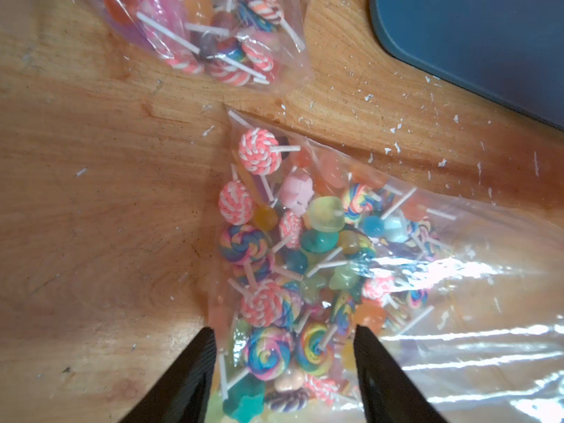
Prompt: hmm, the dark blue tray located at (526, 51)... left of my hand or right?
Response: right

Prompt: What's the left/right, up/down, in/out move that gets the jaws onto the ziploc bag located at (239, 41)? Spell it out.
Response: left: two centimetres / up: ten centimetres / forward: eight centimetres

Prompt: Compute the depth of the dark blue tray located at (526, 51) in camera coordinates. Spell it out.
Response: twenty-five centimetres

